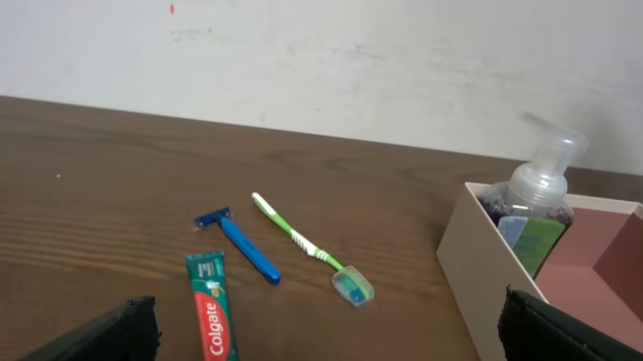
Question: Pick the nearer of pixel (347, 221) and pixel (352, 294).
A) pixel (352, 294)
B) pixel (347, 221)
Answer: A

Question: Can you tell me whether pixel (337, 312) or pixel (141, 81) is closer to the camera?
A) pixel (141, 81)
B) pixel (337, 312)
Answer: B

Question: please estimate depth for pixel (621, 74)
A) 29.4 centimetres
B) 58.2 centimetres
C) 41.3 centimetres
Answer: B

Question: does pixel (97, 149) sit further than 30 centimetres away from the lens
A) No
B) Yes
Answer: B

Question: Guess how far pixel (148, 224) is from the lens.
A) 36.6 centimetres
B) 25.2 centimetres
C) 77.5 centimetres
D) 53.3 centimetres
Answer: A

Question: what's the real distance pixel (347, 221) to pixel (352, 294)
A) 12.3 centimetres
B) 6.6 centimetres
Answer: A

